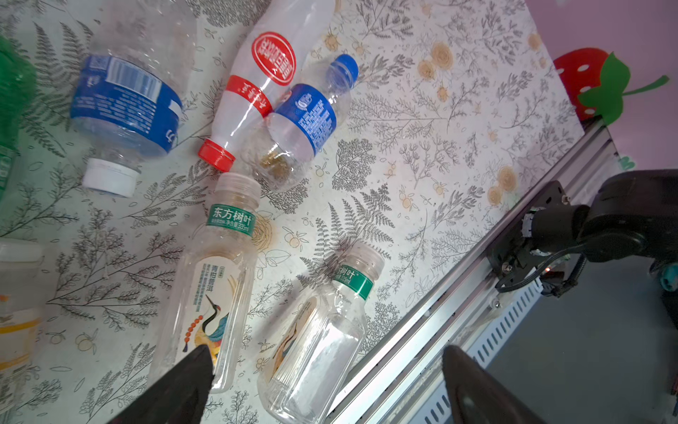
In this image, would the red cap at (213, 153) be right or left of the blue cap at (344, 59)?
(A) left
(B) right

A

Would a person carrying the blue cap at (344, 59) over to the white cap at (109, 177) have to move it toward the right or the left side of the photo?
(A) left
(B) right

A

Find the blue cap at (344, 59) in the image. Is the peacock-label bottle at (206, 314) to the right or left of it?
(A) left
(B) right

A

